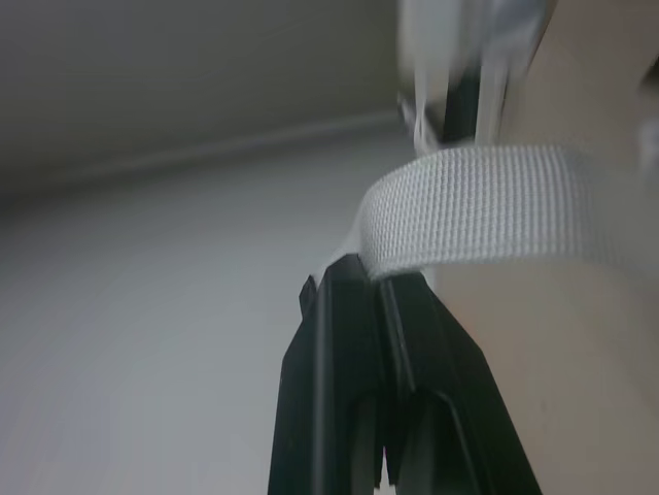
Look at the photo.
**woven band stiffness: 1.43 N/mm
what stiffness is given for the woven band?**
1.43 N/mm

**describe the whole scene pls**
Dark gripper jaws come up from the bottom of the frame and meet a white woven band that curves off to the right. Behind them is a plain pale grey surface on the left and a blurred tan surface on the right. Some out-of-focus white and dark items are near the top.

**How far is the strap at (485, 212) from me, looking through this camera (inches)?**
2.6in

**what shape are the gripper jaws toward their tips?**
tapered, narrowing upward

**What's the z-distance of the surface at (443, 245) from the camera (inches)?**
2.7in

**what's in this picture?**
A close-up of dark gripper jaws at a white woven strap, with a pale wall and a blurry tan surface behind.

